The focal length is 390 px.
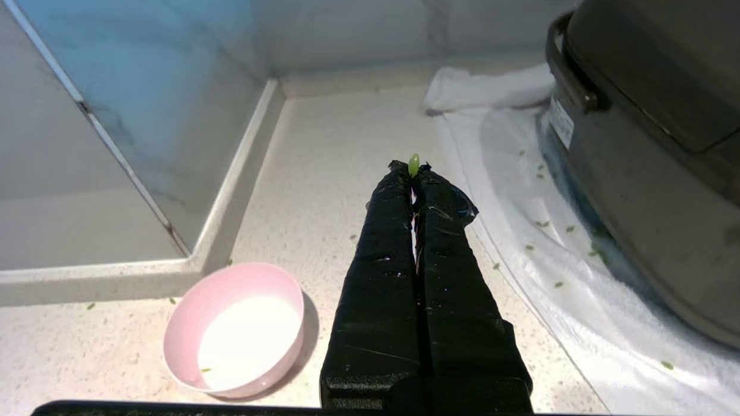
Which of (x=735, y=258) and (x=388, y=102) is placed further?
(x=388, y=102)

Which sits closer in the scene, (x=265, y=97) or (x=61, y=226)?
(x=61, y=226)

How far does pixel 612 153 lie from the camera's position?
0.313 metres

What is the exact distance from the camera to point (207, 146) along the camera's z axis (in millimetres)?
427

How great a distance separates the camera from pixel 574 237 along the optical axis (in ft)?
1.270

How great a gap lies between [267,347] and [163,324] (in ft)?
0.389

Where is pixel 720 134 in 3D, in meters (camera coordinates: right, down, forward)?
(0.202, -0.042, 0.218)

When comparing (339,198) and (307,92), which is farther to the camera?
(307,92)

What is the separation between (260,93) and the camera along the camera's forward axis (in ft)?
1.941

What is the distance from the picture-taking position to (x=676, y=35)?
0.809ft

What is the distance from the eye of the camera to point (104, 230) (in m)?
0.355

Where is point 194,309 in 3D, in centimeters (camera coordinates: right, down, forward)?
(-16.0, 9.3, 34.8)

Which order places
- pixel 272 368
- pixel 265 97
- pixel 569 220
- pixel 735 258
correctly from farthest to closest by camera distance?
pixel 265 97, pixel 569 220, pixel 272 368, pixel 735 258

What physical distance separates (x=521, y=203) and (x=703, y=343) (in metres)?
0.197

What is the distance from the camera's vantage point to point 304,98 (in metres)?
0.654

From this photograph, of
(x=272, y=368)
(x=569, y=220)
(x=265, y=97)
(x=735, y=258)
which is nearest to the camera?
(x=735, y=258)

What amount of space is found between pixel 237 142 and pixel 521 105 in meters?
0.405

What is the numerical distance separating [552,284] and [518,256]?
42mm

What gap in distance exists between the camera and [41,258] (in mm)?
380

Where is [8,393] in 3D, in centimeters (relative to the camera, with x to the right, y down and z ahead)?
(-33.1, 17.0, 34.7)

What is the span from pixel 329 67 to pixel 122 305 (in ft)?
1.500

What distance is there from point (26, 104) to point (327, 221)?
27.8 centimetres

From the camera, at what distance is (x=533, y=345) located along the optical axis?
12.51 inches
